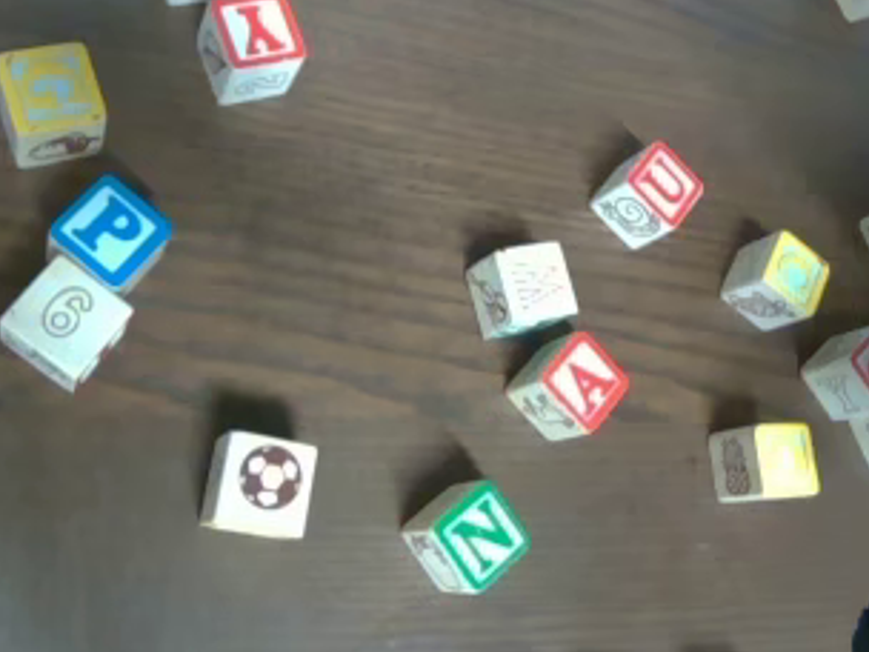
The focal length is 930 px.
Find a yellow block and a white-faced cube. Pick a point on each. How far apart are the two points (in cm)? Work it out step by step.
Yellow block: pixel (47, 87), depth ≈ 31.1 cm
White-faced cube: pixel (67, 315), depth ≈ 29.4 cm
Gap in the image plane ≈ 7.8 cm
Depth gap = 31.1 − 29.4 = 1.7 cm
Distance = √(gap in the image plane² + depth gap²) = √(7.8² + 1.7²) = 8.0 cm
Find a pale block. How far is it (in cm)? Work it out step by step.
Position in the image: (258, 493)
Edges: (210, 477), (309, 493)
Size in the image = √((309 − 210)² + (493 − 477)²) = 100 px
True size ≈ 3.3 cm
Depth = focal length × true size / size in the image = 930 × 3.3 / 100 = 30.7 cm
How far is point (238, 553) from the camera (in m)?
0.324
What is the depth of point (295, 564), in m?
0.330
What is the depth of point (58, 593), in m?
0.301
